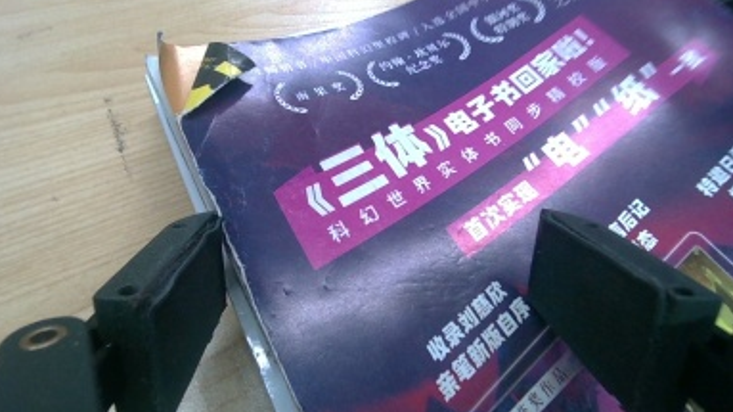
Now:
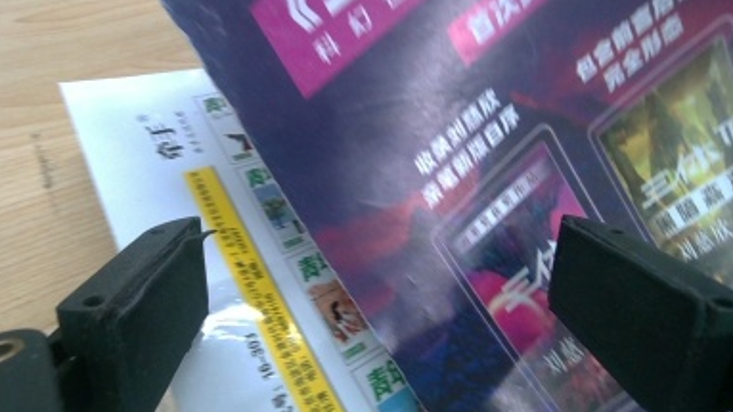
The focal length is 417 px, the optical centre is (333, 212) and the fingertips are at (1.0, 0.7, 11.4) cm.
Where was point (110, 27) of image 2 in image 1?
out of view
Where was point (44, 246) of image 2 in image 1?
[119, 208]
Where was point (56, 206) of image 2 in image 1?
[129, 169]
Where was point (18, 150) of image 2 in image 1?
[92, 113]
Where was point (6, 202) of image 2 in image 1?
[82, 164]
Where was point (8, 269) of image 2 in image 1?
[86, 230]
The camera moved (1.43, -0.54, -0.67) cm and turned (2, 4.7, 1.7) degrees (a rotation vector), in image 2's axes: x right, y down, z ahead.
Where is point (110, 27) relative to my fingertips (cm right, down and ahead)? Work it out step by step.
Match in image 1: out of view, so can't triangulate
Estimated depth ≈ 20.3 cm
Right of the camera ≈ -11.0 cm
Down from the camera ≈ -9.1 cm
Offset = (right, down, depth) - fingertips = (-11.0, -9.1, 20.3) - (1.0, 0.7, 11.4) = (-12.0, -9.8, 8.9) cm
Between the fingers? no
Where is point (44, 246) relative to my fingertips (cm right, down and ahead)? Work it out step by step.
Match in image 1: (119, 208)
Lens distortion: small
Without the rotation = (119, 208) rotated by (-2, -4.7, -1.7) degrees = (74, 230)
Parallax in x = 74 - 44 = 30 px
Pixels from centre = 74 - 333 = -259 px
Depth = (focal length * move right - pixels from centre * move ahead) / parallax = (417 * 1.43 - (-259) * (-0.67)) / 30 = (596.31 - 173.53) / 30 = 422.78 / 30 = 14.1 cm
Right of the camera = (x - centre x) * depth / focal length = (44 - 333) * 14.1 / 417 = -9.8 cm
Down from the camera = (y - centre y) * depth / focal length = (246 - 212) * 14.1 / 417 = 1.1 cm
Offset = (right, down, depth) - fingertips = (-9.8, 1.1, 14.1) - (1.0, 0.7, 11.4) = (-10.8, 0.4, 2.7) cm
Between the fingers? no
